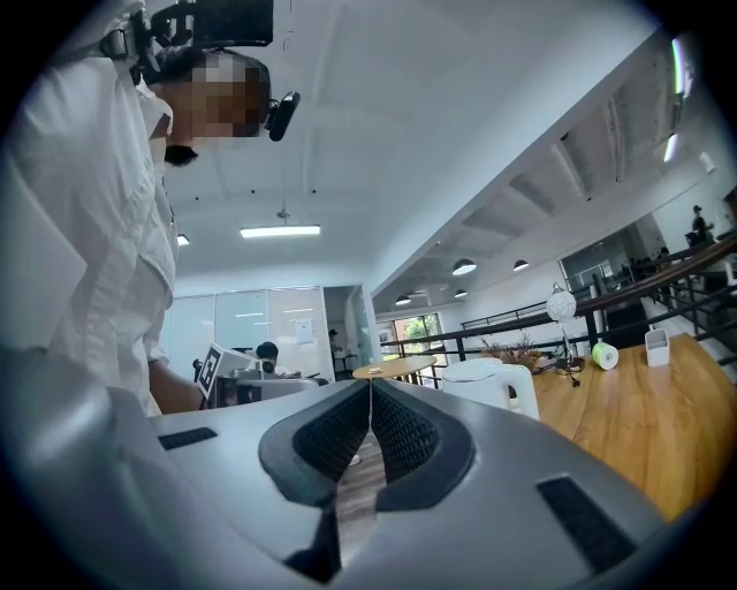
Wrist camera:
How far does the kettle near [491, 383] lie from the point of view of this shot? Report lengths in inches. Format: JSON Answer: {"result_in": 10.5}
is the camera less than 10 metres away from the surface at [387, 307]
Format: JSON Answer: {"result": true}
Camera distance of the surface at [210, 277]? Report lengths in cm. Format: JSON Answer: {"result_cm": 312.3}
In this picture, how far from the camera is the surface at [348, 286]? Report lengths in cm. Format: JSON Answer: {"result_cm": 415.7}
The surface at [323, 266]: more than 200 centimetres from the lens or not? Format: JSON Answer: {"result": true}
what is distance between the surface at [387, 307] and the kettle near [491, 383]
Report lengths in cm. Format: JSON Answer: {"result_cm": 640.3}
